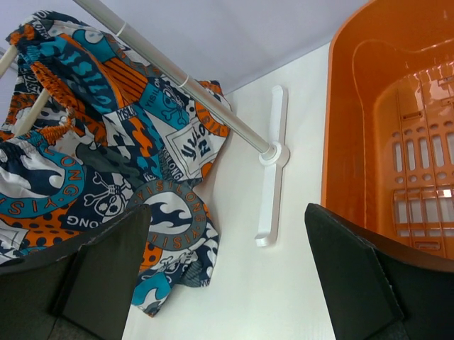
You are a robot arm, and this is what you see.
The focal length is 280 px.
The along-axis distance from the fingertips to the smooth orange bin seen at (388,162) works out to 19 cm.
The side-to-side move that centers the gripper on the smooth orange bin is 23 cm to the right.
The distance separating the fabric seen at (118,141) from the fingertips is 41 cm.
